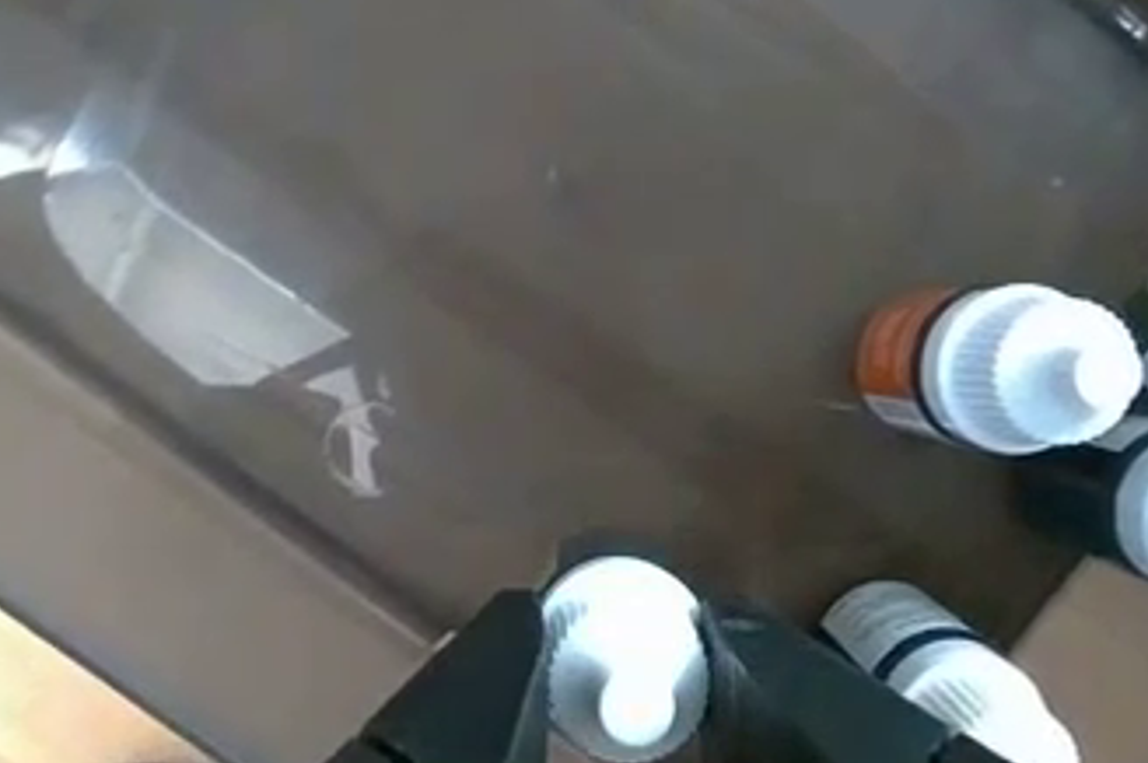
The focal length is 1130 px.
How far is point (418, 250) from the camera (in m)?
0.151
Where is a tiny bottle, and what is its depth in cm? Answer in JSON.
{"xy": [999, 369], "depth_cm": 11.1}
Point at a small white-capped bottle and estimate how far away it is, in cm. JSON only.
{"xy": [890, 624], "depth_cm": 13.9}
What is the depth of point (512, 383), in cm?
15.3
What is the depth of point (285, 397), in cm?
15.3
